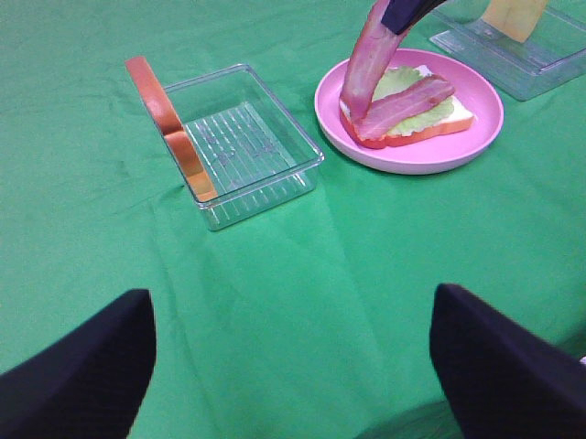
is point (114,373) closer than 130 mm to the camera yes
is point (179,409) closer than 180 mm to the camera no
is point (530,182) closer than 1000 mm to the camera yes
is point (79,284) closer than 200 mm to the camera no
is point (279,21) closer than 400 mm to the camera no
